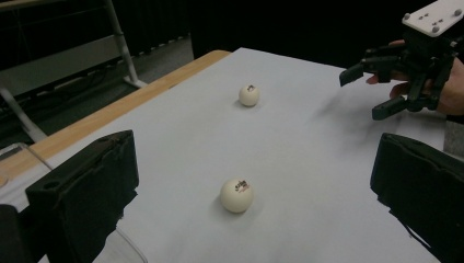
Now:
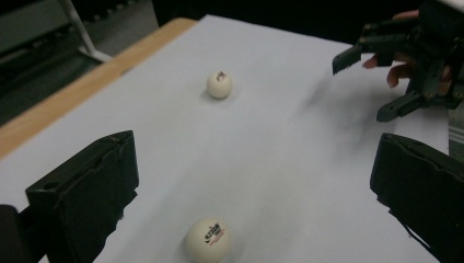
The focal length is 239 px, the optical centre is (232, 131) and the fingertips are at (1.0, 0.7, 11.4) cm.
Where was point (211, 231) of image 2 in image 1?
[240, 183]
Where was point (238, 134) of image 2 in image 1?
[262, 132]
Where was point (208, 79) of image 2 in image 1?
[240, 90]
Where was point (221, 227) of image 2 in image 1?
[247, 183]
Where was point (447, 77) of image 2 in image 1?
[428, 86]
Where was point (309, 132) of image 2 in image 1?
[320, 133]
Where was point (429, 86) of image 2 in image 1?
[413, 91]
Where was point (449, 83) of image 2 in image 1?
[429, 91]
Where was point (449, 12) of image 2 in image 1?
[422, 37]
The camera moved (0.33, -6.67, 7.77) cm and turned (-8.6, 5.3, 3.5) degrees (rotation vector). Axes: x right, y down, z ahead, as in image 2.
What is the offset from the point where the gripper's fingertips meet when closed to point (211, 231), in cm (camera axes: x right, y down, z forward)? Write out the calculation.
Match in image 1: (240, 183)
Lens distortion: small
Corrected for the turn = (240, 183) rotated by (8.6, -5.3, -3.5) degrees = (220, 146)
Shift in y = 146 - 231 = -85 px
Pixels from centre = 146 - 131 = 15 px
Depth = (focal length * move down - pixels from centre * move ahead) / shift = (239 * (-6.67) - 15 * 7.77) / (-85) = (-1594.13 - 116.55) / (-85) = -1710.68 / (-85) = 20.1 cm
Right of the camera = (x - centre x) * depth / focal length = (211 - 232) * 20.1 / 239 = -1.8 cm
Down from the camera = (y - centre y) * depth / focal length = (231 - 131) * 20.1 / 239 = 8.4 cm
Offset = (right, down, depth) - fingertips = (-1.8, 8.4, 20.1) - (1.0, 0.7, 11.4) = (-2.8, 7.7, 8.7) cm
Is that point where the fingertips would close? no
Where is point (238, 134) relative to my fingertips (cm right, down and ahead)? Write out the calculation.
Match in image 1: (262, 132)
Lens distortion: small
Corrected for the turn = (262, 132) rotated by (8.6, -5.3, -3.5) degrees = (239, 95)
Shift in y = 95 - 134 = -39 px
Pixels from centre = 95 - 131 = -36 px
Depth = (focal length * move down - pixels from centre * move ahead) / shift = (239 * (-6.67) - (-36) * 7.77) / (-39) = (-1594.13 - (-279.72)) / (-39) = -1314.41 / (-39) = 33.7 cm
Right of the camera = (x - centre x) * depth / focal length = (238 - 232) * 33.7 / 239 = 0.8 cm
Down from the camera = (y - centre y) * depth / focal length = (134 - 131) * 33.7 / 239 = 0.4 cm
Offset = (right, down, depth) - fingertips = (0.8, 0.4, 33.7) - (1.0, 0.7, 11.4) = (-0.2, -0.3, 22.3) cm
Is that point where the fingertips would close? no
